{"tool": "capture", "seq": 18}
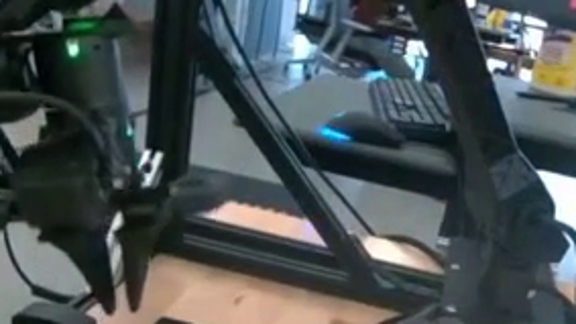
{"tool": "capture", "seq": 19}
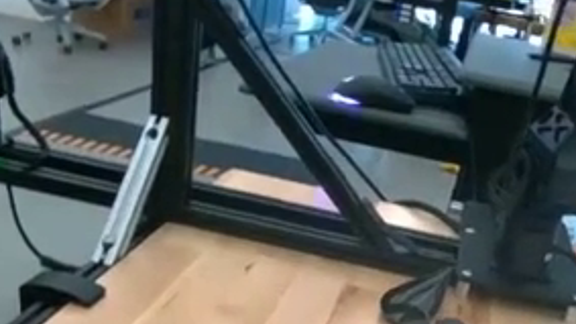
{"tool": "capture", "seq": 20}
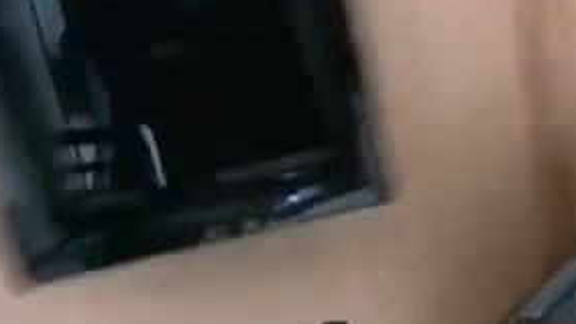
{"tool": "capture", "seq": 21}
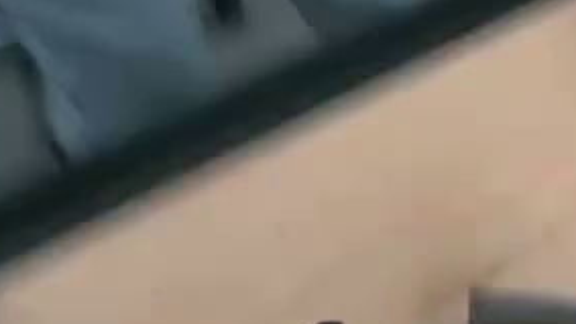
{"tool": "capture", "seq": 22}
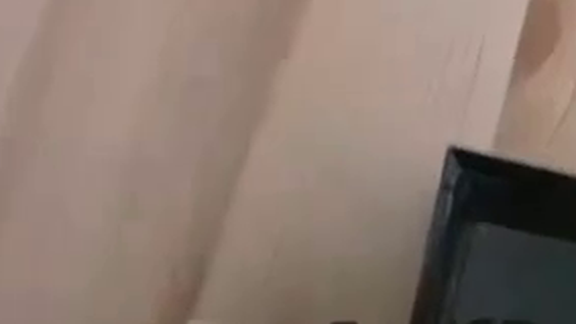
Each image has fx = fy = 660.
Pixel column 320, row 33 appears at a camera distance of 13.6 cm.
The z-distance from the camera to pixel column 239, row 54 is 13.6 cm.
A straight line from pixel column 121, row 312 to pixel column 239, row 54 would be 5.5 cm long.
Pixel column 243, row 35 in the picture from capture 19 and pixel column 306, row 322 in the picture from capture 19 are 26.6 cm apart.
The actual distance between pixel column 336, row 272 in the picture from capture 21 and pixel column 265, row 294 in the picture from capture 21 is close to 1.7 cm.
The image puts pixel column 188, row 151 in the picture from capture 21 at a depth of 16.8 cm.
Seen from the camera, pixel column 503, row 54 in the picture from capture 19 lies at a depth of 116.5 cm.
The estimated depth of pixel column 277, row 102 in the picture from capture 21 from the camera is 17.5 cm.
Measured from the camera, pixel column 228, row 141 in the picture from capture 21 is 16.9 cm away.
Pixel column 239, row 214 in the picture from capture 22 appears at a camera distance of 12.8 cm.
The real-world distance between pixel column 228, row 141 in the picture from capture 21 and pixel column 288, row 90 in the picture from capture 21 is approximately 2.1 cm.
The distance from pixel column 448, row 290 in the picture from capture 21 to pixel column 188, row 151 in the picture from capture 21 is 7.2 cm.
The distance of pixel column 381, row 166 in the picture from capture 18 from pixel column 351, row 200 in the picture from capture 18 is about 7.0 cm.
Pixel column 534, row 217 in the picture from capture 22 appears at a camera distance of 10.8 cm.
